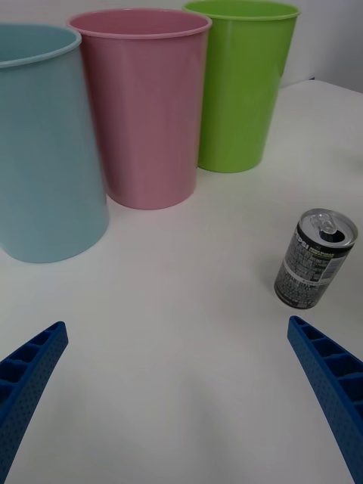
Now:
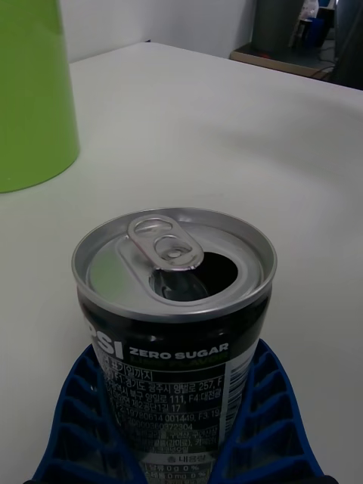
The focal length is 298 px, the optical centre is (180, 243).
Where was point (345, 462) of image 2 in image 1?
out of view
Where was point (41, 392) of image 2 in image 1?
[247, 246]
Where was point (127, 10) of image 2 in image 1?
[303, 59]
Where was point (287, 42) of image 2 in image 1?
out of view
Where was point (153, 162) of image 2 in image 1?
[303, 170]
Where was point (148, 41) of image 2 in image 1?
[312, 78]
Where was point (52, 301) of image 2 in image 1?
[250, 220]
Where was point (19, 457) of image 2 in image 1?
[241, 260]
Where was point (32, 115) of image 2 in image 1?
[252, 138]
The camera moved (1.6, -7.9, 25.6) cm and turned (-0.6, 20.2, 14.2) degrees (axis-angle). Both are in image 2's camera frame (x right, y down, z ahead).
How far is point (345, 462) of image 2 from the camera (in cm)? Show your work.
Match in image 1: out of view, so can't triangulate
Depth by eye ≈ 13.6 cm
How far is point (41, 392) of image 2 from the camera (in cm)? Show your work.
Match in image 1: (247, 246)
Lens distortion: small
Without the rotation = (247, 246) rotated by (0.6, -20.2, -14.2) degrees = (140, 240)
Parallax in y = 240 - 392 = -152 px
Pixels from centre = 240 - 243 = -3 px
Depth = (focal length · move down - pixels from centre · move ahead) / parallax = (298 · (-7.9) - (-3) · 25.6) / (-152) = (-2354.2 - (-76.8)) / (-152) = -2277.4 / (-152) = 15.0 cm
